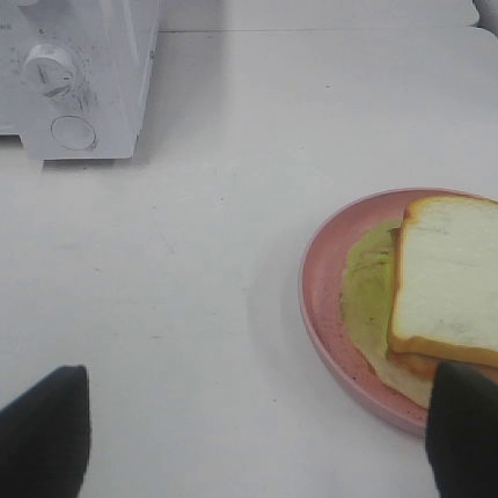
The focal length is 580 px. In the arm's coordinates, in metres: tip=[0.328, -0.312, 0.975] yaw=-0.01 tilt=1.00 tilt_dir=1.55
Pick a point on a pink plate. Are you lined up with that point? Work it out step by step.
Pink plate: at (323, 319)
Going straight down, the gripper lands: below the image
Offset right in the image: about 0.057 m
Offset up in the image: about 0.166 m
Image right, in the arm's axes = (cos(yaw), sin(yaw)) = (cos(-0.01), sin(-0.01)) = (1.000, -0.010)
Image up, in the arm's axes = (-sin(yaw), cos(yaw)) = (0.010, 1.000)
Move = offset right * image right + offset up * image up = 0.057 * (1.000, -0.010) + 0.166 * (0.010, 1.000) = (0.059, 0.165) m
New position = tip + move = (0.328, -0.312) + (0.059, 0.165) = (0.387, -0.147) m
Distance to move = sqrt(0.059^2 + 0.165^2) = 0.175 m
Lined up (within 0.02 m)? 0.175 >= 0.02, so no
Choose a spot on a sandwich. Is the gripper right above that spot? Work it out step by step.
Sandwich: at (474, 295)
Going straight down, the gripper lands: below the image
Offset right in the image: about 0.147 m
Offset up in the image: about 0.154 m
Image right, in the arm's axes = (cos(yaw), sin(yaw)) = (cos(-0.01), sin(-0.01)) = (1.000, -0.010)
Image up, in the arm's axes = (-sin(yaw), cos(yaw)) = (0.010, 1.000)
Move = offset right * image right + offset up * image up = 0.147 * (1.000, -0.010) + 0.154 * (0.010, 1.000) = (0.149, 0.153) m
New position = tip + move = (0.328, -0.312) + (0.149, 0.153) = (0.477, -0.159) m
Distance to move = sqrt(0.149^2 + 0.153^2) = 0.214 m
Lined up (within 0.02 m)? 0.214 >= 0.02, so no
